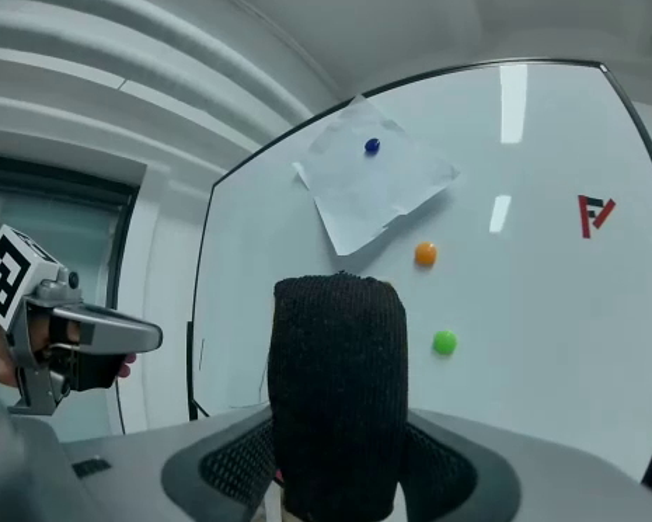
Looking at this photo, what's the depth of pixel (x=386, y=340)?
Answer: It's about 7.6 cm away.
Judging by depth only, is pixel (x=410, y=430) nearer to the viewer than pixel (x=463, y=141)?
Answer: yes
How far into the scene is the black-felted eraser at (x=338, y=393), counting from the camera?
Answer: Approximately 7.1 cm.
